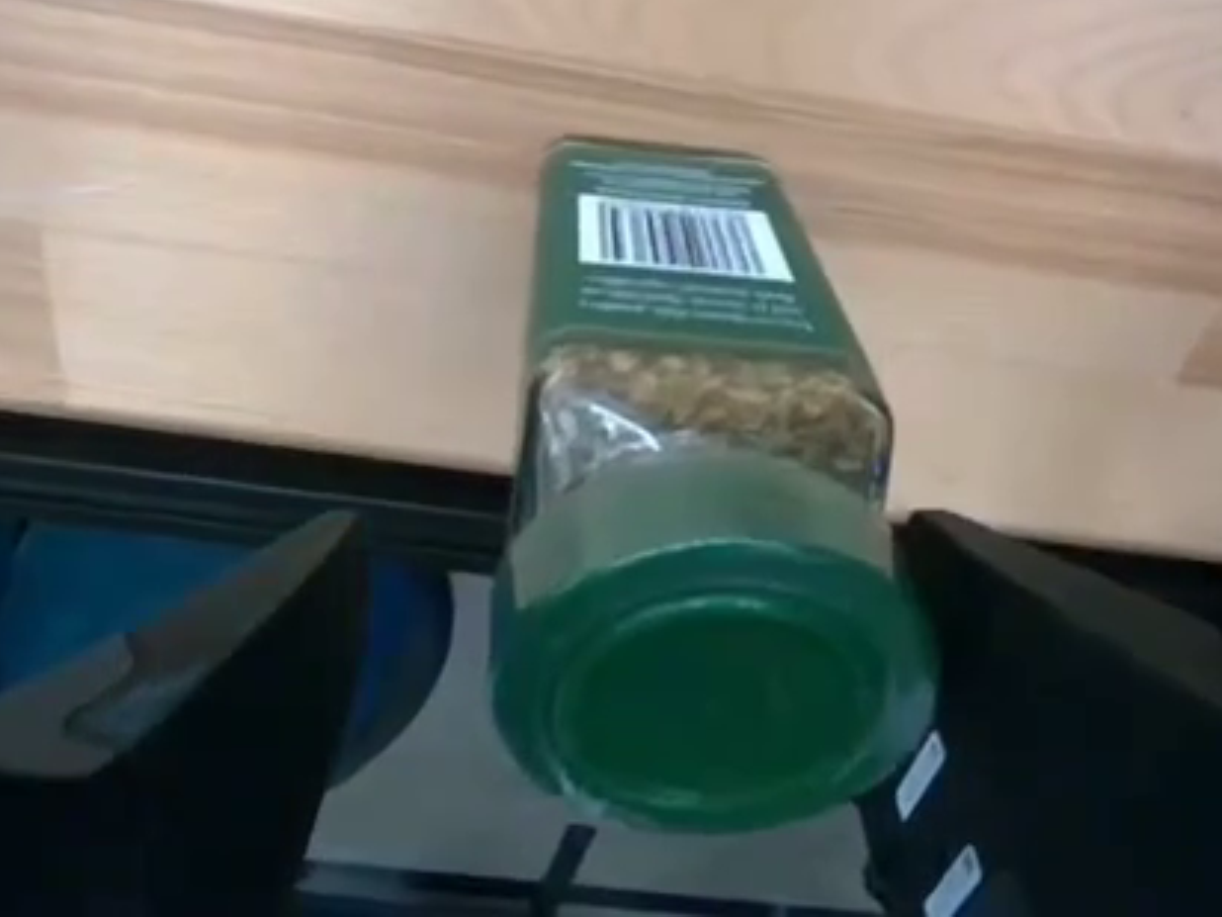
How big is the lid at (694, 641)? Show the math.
Real span ≈ 4.1 cm
Endpoints: (499, 641), (926, 641)
Span in the image = 926 − 499 = 427 px
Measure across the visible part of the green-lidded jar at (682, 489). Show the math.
Real span ≈ 4.0 cm
Endpoints: (517, 471), (882, 512)
Span in the image = √((882 − 517)² + (512 − 471)²) = 367 px
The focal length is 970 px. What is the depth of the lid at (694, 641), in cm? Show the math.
Depth = focal length × real span / span in the image = 970 × 4.1 / 427 = 9.3 cm
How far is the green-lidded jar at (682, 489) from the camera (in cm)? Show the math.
Depth = focal length × real span / span in the image = 970 × 4.0 / 367 = 10.6 cm
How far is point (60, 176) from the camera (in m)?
0.186
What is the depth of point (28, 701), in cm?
6.2
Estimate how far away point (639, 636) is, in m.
0.090
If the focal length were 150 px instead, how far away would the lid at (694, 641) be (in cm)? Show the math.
Depth = focal length × real span / span in the image = 150 × 4.1 / 427 = 1.4 cm
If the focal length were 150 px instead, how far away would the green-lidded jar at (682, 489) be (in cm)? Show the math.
Depth = focal length × real span / span in the image = 150 × 4.0 / 367 = 1.6 cm
